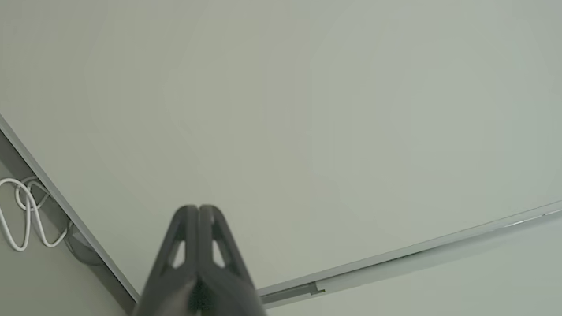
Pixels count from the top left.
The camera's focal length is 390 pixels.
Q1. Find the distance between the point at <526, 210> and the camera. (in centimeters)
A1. Around 87.6 cm.

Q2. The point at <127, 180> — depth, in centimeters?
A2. Around 73.9 cm.

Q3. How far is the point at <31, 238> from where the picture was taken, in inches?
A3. Around 27.6 in.

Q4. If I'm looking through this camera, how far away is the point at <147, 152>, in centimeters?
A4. Around 71.7 cm.

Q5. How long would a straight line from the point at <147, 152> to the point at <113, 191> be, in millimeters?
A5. Around 121 mm.

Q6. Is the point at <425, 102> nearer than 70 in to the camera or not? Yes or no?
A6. Yes.

